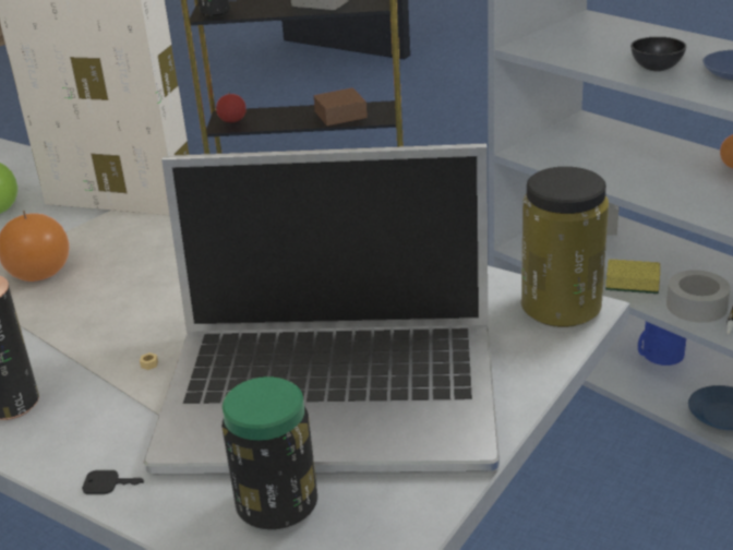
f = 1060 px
**Question:** dist the key at <106, 481> to point <496, 157>? Round it.
**Answer:** around 144 centimeters

**Question:** Is the distance from the camera to the key at <106, 481> smaller than the distance from the camera to point <610, 517>?
**Answer:** yes

**Question:** Tell me the distance from the camera to the jar at <564, 246>. Round it.
**Answer:** around 100 centimeters

**Question:** Find which of point <62, 35> and point <352, 153> lies farther from the camera.
**Answer:** point <62, 35>

**Question:** Camera-to-point <496, 157> range? Round it.
**Answer:** around 219 centimeters

**Question:** What's the distance to point <295, 418> from the camera position? Round it.
**Answer:** around 80 centimeters

**Question:** Give me the depth of point <152, 219>. Round it.
**Answer:** around 130 centimeters

**Question:** Let me know the depth of point <548, 286>. Round it.
**Answer:** around 103 centimeters

